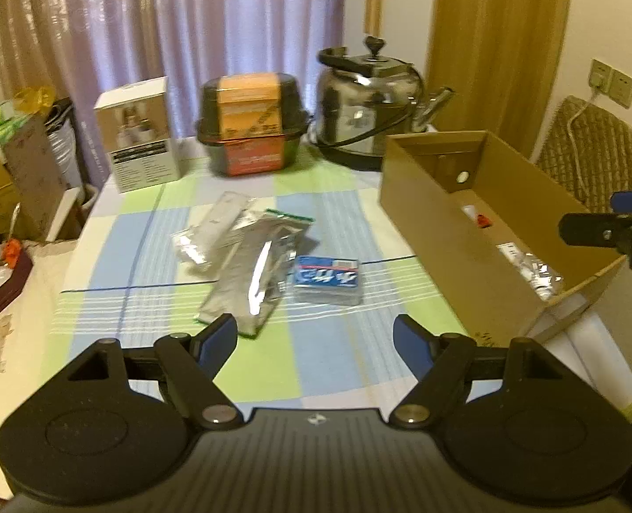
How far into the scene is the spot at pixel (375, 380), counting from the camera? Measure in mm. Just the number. 325
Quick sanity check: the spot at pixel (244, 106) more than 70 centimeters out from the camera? no
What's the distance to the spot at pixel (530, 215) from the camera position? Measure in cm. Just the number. 44.7
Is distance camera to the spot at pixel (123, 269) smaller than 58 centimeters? yes
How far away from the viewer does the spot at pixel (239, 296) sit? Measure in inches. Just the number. 14.3
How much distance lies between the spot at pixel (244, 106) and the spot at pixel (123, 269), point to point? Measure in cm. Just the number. 31.6
